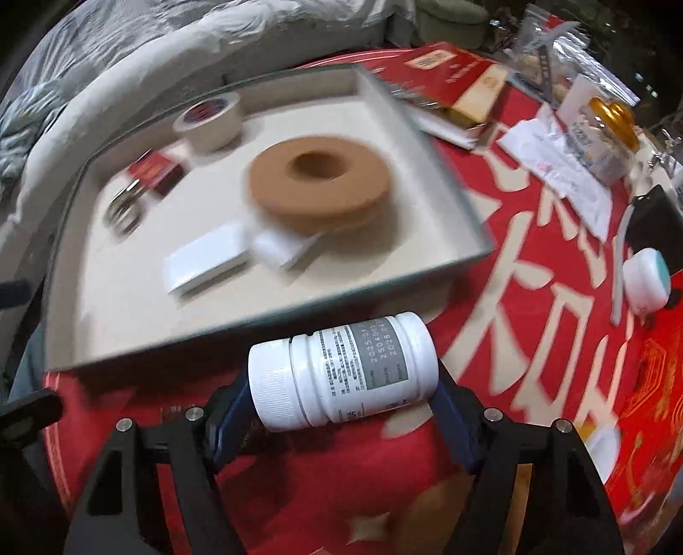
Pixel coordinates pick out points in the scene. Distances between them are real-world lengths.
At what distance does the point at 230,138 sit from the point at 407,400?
0.686ft

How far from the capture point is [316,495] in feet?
0.331

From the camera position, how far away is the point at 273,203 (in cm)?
11.5

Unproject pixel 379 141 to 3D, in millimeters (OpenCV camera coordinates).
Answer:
(26, -112, 171)

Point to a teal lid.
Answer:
(647, 282)

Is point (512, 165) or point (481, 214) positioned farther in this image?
point (512, 165)

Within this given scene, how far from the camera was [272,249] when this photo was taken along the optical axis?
12.9 centimetres

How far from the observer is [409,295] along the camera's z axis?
0.446 feet

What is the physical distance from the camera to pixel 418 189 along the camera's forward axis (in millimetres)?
154

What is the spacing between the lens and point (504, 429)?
0.063m

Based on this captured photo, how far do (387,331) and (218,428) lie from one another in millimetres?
67

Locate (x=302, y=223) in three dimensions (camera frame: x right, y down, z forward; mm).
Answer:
(-19, -31, 113)

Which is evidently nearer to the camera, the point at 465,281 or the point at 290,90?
the point at 465,281

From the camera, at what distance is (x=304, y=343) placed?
3.64 inches

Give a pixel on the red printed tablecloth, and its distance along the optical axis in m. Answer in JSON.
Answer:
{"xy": [534, 273], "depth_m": 0.145}

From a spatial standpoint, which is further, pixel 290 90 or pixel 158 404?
pixel 290 90

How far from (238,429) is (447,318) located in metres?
0.113

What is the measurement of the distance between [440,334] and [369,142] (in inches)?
5.55

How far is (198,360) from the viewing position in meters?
0.120
